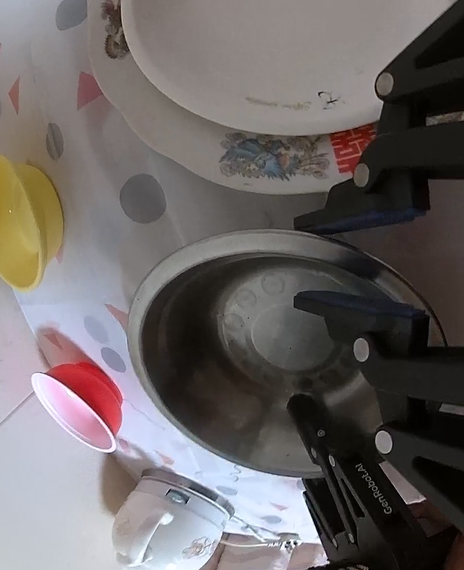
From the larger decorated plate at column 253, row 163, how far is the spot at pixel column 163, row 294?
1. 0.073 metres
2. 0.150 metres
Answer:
1. 0.073 metres
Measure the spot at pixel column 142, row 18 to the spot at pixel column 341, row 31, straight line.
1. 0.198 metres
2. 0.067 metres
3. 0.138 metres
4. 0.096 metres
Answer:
4. 0.096 metres
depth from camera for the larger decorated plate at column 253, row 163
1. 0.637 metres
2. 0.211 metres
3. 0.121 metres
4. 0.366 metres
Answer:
3. 0.121 metres
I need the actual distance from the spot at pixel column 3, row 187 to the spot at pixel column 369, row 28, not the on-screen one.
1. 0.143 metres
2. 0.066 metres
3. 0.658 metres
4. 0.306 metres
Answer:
4. 0.306 metres
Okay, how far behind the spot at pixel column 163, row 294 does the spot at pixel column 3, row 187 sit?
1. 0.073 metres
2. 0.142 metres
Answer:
1. 0.073 metres
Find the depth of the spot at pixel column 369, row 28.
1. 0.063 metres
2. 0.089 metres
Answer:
2. 0.089 metres
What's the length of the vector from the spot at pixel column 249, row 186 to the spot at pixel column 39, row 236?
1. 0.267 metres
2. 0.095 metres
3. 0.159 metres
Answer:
3. 0.159 metres
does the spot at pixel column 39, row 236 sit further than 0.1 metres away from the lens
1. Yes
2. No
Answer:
1. Yes
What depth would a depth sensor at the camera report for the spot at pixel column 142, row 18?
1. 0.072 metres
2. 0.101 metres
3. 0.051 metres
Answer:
2. 0.101 metres
